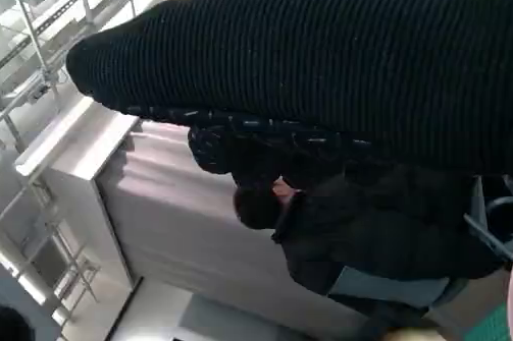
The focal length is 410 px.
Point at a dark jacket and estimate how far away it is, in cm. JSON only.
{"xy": [398, 228], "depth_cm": 111.3}
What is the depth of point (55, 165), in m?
3.079
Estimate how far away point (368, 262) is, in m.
1.142
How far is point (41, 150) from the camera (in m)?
2.792
